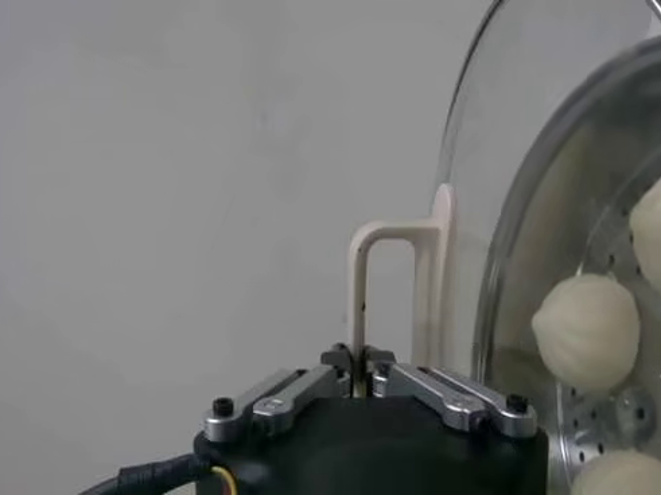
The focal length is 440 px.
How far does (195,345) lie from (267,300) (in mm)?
107

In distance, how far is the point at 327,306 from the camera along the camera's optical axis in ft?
1.779

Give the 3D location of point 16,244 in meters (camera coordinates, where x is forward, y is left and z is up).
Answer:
(0.547, 0.390, 0.004)

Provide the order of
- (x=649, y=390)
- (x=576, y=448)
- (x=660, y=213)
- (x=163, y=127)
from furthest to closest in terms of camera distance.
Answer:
1. (x=163, y=127)
2. (x=576, y=448)
3. (x=649, y=390)
4. (x=660, y=213)

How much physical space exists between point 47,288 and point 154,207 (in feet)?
0.565

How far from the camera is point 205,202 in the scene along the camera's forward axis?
535 mm

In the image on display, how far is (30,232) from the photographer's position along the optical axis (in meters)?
0.545

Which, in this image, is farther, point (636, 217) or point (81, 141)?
point (81, 141)

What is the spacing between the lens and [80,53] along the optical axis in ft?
1.722

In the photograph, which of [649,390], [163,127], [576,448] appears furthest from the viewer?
[163,127]

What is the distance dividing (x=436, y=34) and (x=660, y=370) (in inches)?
16.28

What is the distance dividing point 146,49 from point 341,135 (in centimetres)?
25.2

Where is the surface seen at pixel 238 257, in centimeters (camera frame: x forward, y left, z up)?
(54.0, 11.1, -1.2)

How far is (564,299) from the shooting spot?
29.5 cm

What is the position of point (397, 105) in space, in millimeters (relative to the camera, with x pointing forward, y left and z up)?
(517, -78, 165)

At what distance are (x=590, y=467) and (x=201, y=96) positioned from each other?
0.510 m

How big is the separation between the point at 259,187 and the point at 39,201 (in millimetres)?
273

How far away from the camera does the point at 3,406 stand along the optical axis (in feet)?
1.853

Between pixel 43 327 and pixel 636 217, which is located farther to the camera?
pixel 43 327

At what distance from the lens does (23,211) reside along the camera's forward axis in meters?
0.543

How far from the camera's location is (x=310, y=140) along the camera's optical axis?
0.524 meters

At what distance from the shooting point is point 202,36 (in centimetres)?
51.8

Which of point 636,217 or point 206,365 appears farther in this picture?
point 206,365
